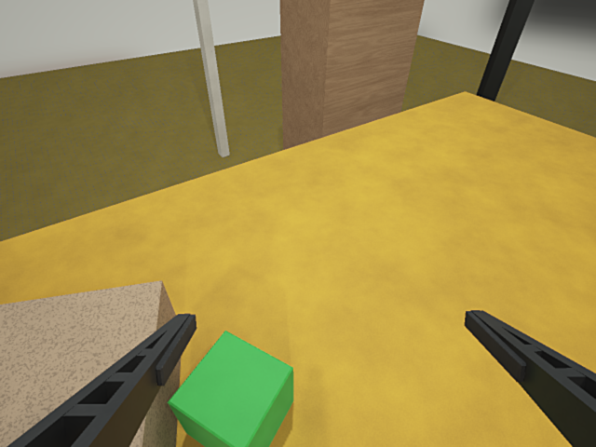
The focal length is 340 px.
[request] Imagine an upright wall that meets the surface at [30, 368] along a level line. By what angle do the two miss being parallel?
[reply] approximately 90°
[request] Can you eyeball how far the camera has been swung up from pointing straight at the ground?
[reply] approximately 49°
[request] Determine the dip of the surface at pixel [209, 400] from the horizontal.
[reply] approximately 0°
